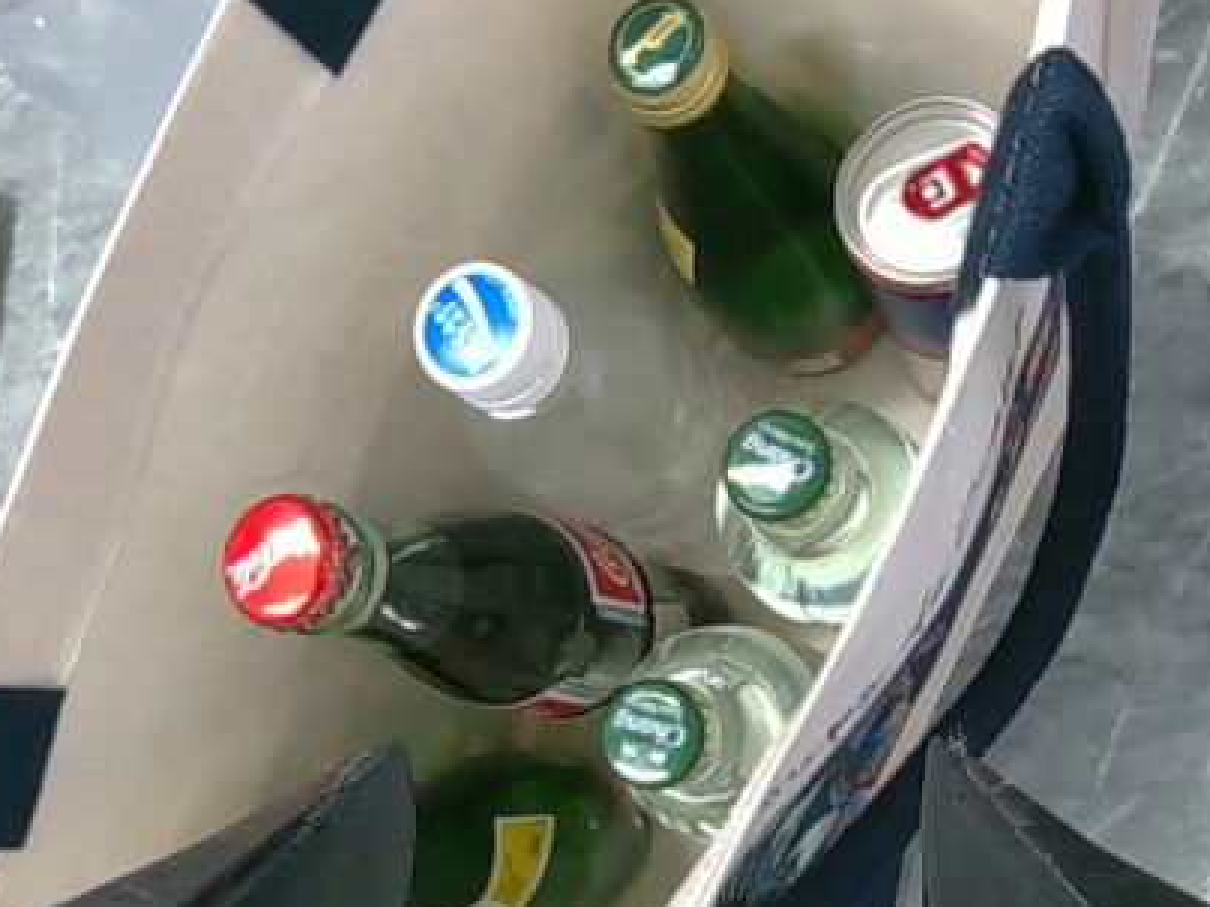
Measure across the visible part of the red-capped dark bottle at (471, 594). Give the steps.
True size: about 4.7 cm
Endpoints: (455, 694), (485, 514)
Apparent size = sqrt((485 - 455)^2 + (694 - 514)^2) = 182 px
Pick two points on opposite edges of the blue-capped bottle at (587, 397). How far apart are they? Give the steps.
True size: about 6.1 cm
Endpoints: (542, 508), (629, 295)
Apparent size = sqrt((629 - 542)^2 + (508 - 295)^2) = 230 px
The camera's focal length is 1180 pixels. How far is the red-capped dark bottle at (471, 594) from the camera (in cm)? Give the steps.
Depth = focal length * true size / apparent size = 1180 * 4.7 / 182 = 30.5 cm
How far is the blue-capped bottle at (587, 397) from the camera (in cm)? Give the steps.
Depth = focal length * true size / apparent size = 1180 * 6.1 / 230 = 31.3 cm
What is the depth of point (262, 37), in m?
0.24
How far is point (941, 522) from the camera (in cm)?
20.2
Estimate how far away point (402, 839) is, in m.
0.14
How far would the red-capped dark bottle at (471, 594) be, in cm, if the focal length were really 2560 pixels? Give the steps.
Depth = focal length * true size / apparent size = 2560 * 4.7 / 182 = 66.1 cm
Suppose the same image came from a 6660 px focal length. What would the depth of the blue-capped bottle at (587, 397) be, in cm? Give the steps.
Depth = focal length * true size / apparent size = 6660 * 6.1 / 230 = 176.6 cm
